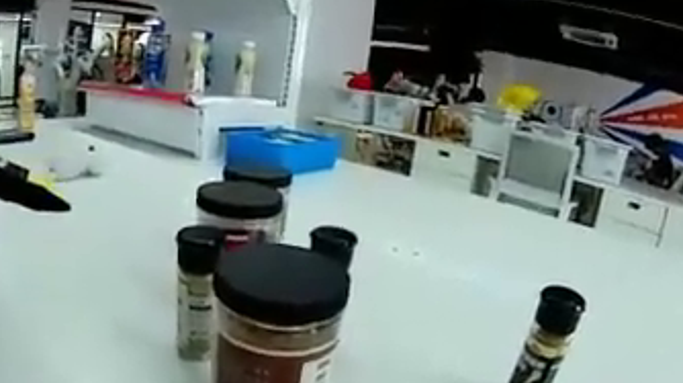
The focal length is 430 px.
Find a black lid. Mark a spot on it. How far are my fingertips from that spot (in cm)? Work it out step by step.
Where the fingertips would meet: at (333, 376), depth ≈ 12.8 cm
Black lid: at (268, 281), depth ≈ 24.7 cm
Forward = object depth - fingertip depth = 24.7 - 12.8 = 11.9 cm
Right of the fingertips ≈ -2.8 cm
Down from the fingertips ≈ -0.8 cm
Straight-line distance = √(forward² + right² + down²) = √(11.9² + (-2.8)² + (-0.8)²) = 12.3 cm
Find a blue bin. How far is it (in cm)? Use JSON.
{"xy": [287, 148], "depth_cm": 102.8}
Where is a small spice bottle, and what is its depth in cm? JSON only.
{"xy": [559, 310], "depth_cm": 27.8}
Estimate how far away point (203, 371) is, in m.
0.333
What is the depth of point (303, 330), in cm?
23.3
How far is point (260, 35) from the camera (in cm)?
133.6
